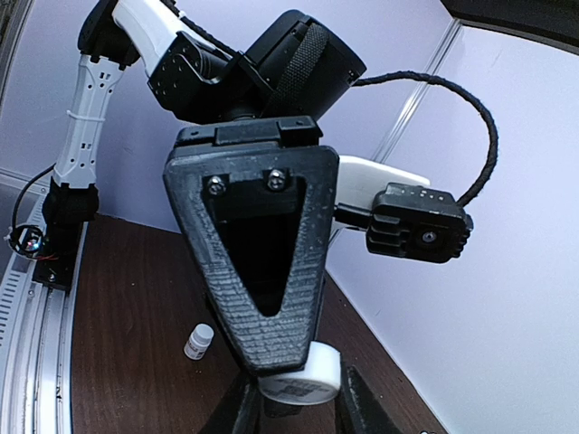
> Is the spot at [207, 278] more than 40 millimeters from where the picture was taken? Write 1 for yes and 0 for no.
1
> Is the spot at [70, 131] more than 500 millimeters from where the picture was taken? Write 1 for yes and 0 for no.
0
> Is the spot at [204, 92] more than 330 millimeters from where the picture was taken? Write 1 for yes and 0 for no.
0
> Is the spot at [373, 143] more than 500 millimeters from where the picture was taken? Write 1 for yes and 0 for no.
1
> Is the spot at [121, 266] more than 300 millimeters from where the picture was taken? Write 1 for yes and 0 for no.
1
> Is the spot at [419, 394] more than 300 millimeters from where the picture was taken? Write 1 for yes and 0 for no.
1
